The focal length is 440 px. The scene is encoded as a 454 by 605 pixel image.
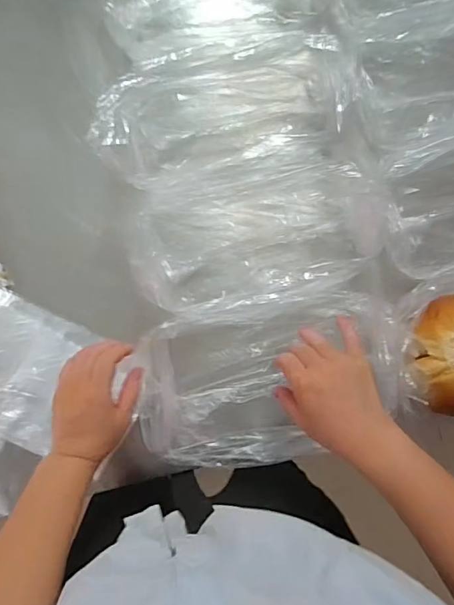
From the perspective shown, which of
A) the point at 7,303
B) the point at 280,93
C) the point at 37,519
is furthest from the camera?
the point at 280,93

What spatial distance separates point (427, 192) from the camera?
2.197 feet

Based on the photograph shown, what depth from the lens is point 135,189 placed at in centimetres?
62.5

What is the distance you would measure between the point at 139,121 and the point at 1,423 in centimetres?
46.6

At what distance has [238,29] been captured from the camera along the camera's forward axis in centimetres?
62.4

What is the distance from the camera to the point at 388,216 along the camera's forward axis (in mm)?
604

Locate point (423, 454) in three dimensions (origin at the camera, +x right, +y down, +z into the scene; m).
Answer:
(0.180, 0.137, 0.408)

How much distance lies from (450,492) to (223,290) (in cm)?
37.4

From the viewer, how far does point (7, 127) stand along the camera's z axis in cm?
67.2

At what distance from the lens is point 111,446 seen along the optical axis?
1.613ft

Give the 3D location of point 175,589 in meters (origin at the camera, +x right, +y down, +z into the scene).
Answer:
(-0.031, 0.174, 0.285)

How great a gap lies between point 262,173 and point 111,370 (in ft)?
1.217

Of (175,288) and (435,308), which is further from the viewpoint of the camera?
(175,288)

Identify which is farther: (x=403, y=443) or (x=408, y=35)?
(x=408, y=35)

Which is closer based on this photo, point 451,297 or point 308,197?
point 451,297

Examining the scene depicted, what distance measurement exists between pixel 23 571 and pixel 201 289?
0.379 metres

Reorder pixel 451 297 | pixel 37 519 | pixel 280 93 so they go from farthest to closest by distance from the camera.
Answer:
pixel 280 93 > pixel 451 297 > pixel 37 519

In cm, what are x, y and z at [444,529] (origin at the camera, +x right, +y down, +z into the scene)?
(18.4, 18.9, 38.0)

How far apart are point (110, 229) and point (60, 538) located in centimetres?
38.5

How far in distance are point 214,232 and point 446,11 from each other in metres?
0.494

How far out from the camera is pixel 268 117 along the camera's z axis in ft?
2.161

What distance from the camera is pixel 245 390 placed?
2.024 ft

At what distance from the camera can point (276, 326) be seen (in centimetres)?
62.8
